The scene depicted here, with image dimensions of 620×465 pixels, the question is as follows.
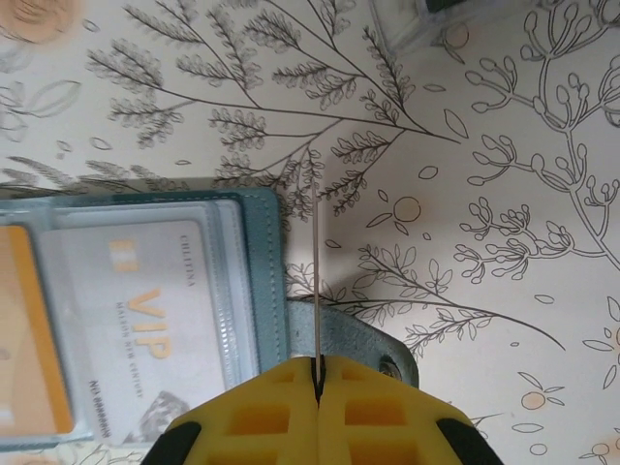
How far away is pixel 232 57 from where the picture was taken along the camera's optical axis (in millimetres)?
120

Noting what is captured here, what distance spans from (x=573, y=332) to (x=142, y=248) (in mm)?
154

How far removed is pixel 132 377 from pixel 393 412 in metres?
0.107

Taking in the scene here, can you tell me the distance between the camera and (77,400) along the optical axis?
14.3cm

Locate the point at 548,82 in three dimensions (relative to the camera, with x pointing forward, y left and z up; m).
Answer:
(0.115, -0.073, 0.046)

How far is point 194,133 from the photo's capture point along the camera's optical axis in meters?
0.126

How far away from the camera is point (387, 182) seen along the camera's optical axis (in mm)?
126

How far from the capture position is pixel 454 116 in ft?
0.393

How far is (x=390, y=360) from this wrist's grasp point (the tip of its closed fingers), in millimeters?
48

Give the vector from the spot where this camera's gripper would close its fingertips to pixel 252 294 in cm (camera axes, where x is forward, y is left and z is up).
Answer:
(3.7, 2.2, 1.4)

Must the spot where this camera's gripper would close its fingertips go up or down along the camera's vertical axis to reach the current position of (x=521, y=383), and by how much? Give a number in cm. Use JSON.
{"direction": "down", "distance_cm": 2.1}

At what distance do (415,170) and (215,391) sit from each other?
0.106m

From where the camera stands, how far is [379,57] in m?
0.117

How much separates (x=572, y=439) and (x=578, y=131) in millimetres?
117

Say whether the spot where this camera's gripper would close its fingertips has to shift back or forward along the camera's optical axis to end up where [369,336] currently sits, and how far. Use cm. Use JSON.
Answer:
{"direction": "forward", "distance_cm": 4.1}

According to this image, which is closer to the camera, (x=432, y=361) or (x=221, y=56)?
(x=221, y=56)

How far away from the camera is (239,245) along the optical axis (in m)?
0.125

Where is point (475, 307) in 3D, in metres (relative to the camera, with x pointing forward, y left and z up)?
(0.135, -0.058, -0.027)

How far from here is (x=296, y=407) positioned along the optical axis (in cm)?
6.8

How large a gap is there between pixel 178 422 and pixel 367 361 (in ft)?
0.267

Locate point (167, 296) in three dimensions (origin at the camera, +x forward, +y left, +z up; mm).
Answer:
(129, 50, -22)

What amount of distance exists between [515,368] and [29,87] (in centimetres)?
19.9

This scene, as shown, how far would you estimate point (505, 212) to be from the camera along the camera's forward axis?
12.6 centimetres
